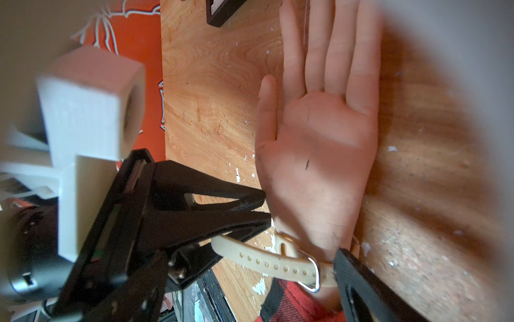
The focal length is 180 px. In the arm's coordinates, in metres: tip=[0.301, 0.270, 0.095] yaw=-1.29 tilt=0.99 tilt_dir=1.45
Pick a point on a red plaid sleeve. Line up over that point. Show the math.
Red plaid sleeve: at (288, 305)
Spot straight below the gripper: (307, 233)
Gap right in the picture ≈ -0.001 m
Gap up in the picture ≈ -0.043 m
Picture right, in the arm's axes = (cos(yaw), sin(yaw)) = (cos(-1.29), sin(-1.29)) = (0.277, -0.961)
Picture up, in the arm's axes = (-sin(yaw), cos(yaw)) = (0.961, 0.277)
Move = gap right × picture right + gap up × picture up = -0.001 × (0.277, -0.961) + (-0.043) × (0.961, 0.277) = (-0.042, -0.011) m
New position = tip + move = (0.301, 0.270) + (-0.042, -0.011) = (0.259, 0.259) m
Distance to move = √((-0.042)² + (-0.011)²) = 0.043 m
Lined up before moving (within 0.02 m)? 0.043 ≥ 0.02, so no
